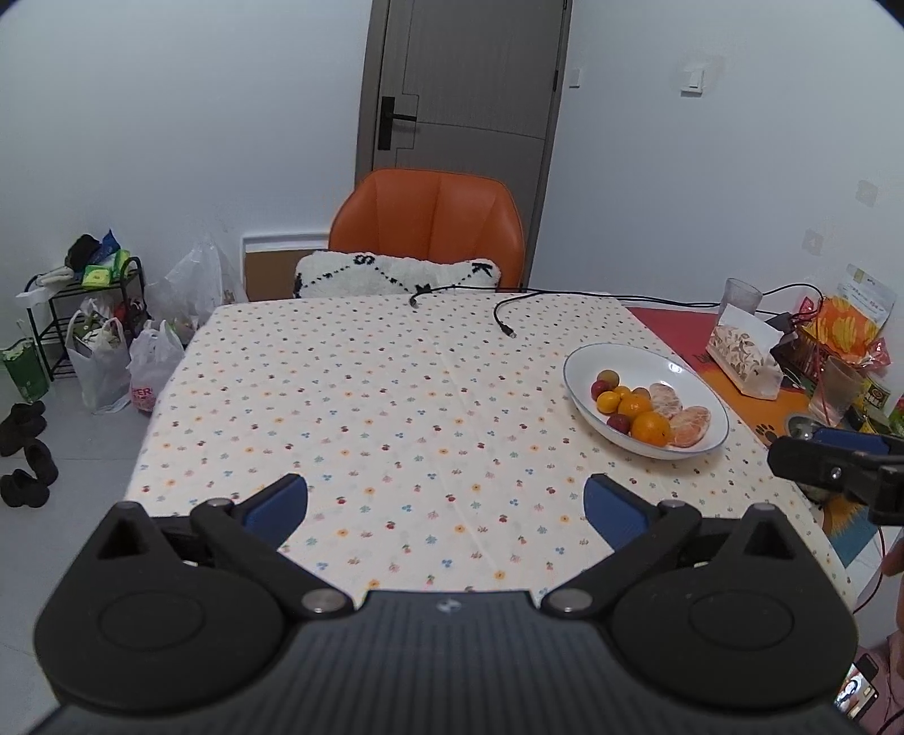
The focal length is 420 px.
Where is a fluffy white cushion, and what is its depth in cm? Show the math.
Location: (395, 275)
Opposite edges: (296, 275), (500, 270)
Span in pixels = sqrt((500 - 296)**2 + (275 - 270)**2) = 204 px
True span ~ 48.0 cm
Distance from the camera = focal length * true span / span in pixels = 420 * 48.0 / 204 = 98.8 cm
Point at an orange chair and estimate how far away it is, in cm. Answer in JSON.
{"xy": [429, 225], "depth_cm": 103.2}
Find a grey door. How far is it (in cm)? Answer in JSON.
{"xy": [468, 85], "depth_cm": 149.9}
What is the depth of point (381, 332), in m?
0.56
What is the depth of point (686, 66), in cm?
89.4
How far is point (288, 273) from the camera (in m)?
1.66
